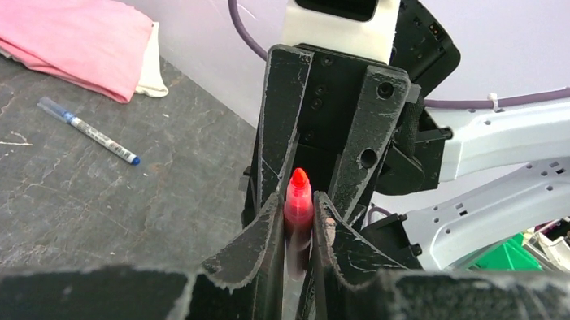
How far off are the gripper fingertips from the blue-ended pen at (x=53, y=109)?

Approximately 418 millimeters

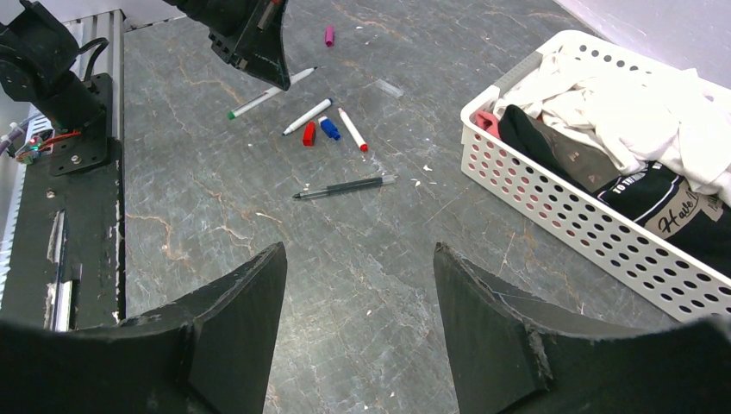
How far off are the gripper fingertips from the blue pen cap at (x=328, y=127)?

Approximately 346 millimeters

